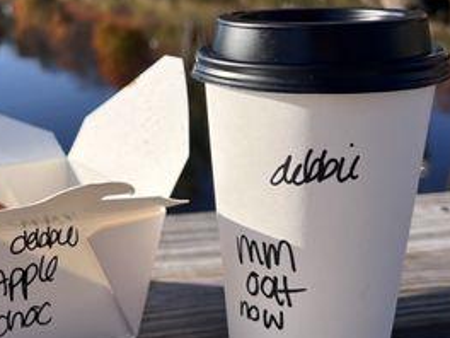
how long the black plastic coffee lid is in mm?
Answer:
The overall length of the black plastic coffee lid works out to 86 millimeters.
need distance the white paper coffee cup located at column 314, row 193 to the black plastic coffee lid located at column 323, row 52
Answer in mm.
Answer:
A string stretched from the white paper coffee cup located at column 314, row 193 to the black plastic coffee lid located at column 323, row 52 would measure 52 millimeters.
